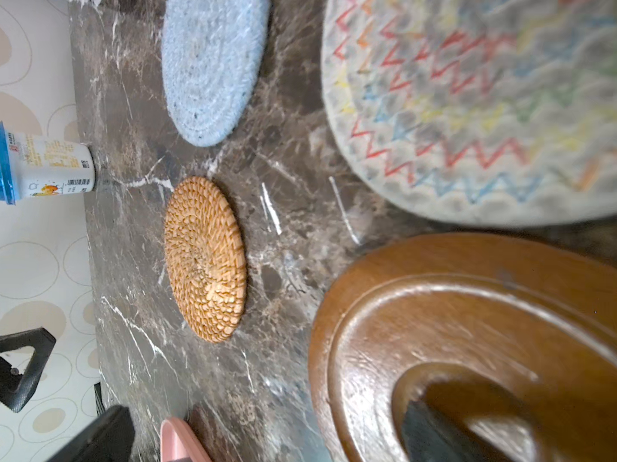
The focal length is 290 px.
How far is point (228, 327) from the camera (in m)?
0.179
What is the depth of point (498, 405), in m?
0.074
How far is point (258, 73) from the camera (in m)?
0.135
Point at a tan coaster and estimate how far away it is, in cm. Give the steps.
Position in the image: (202, 234)
Endpoints: (191, 177), (219, 341)
Size in pixels = √((219 - 191)² + (341 - 177)²) = 166 px
Actual size ≈ 10.3 cm
Distance from the camera = focal length · actual size / size in pixels = 290 · 10.3 / 166 = 18.0 cm
